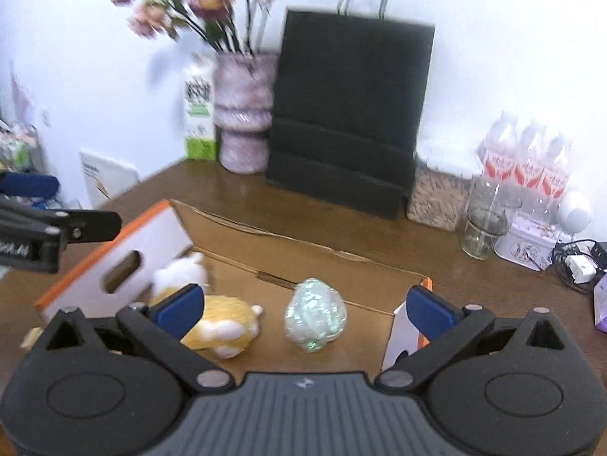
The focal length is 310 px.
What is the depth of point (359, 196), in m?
0.534
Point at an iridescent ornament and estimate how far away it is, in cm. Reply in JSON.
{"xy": [316, 314], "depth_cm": 28.0}
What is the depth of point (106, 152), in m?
0.980
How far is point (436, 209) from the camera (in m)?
0.500
